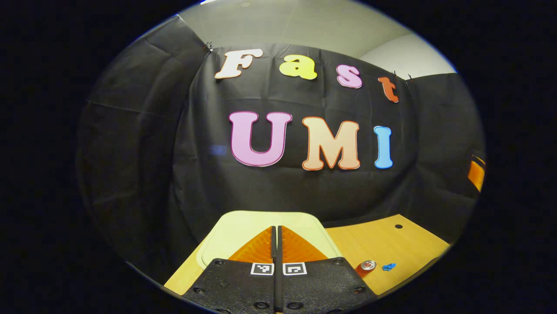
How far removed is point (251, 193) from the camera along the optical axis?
25.85 inches

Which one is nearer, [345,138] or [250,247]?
[250,247]

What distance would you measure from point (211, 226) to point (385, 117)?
134.7 cm

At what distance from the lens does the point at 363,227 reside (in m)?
0.522

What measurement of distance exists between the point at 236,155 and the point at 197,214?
19.45 inches

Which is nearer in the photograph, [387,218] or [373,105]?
[387,218]

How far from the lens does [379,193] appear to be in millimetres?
670

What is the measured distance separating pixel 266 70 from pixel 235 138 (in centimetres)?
47.4

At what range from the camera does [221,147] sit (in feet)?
2.048

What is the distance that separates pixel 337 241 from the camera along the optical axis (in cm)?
45.0

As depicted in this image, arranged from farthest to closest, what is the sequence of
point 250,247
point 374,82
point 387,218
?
point 374,82 > point 387,218 > point 250,247

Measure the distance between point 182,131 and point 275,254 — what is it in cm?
76.7

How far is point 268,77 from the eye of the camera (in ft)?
2.068

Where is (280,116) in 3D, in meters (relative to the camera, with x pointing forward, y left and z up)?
(0.623, -0.012, 0.226)

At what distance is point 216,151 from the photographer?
0.627m

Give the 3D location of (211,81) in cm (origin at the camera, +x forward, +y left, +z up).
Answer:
(61.0, 38.8, 50.6)

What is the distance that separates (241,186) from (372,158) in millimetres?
729

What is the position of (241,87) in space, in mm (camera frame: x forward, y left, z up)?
(620, 196, 425)

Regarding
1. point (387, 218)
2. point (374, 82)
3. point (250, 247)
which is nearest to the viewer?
point (250, 247)

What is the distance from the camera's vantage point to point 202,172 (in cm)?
64.3

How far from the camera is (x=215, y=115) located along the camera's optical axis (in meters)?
0.618

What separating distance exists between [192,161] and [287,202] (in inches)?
21.98
